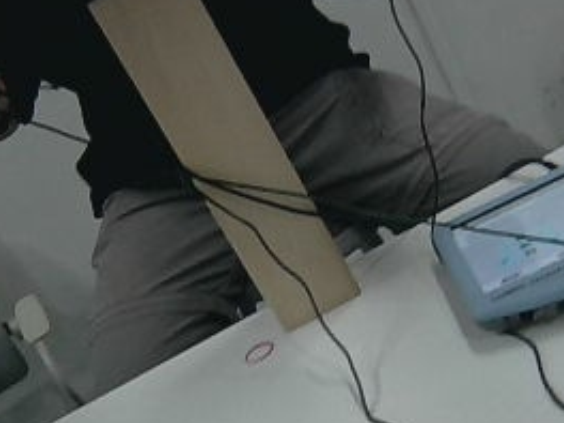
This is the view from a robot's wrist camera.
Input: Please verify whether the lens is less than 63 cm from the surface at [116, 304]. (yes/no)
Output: No.
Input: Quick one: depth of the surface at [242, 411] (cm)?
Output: Approximately 85.8 cm.
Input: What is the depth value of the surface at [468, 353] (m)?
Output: Approximately 0.770 m.
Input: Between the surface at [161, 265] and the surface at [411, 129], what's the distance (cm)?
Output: Approximately 37.2 cm.
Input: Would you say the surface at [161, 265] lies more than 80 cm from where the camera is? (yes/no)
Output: Yes.
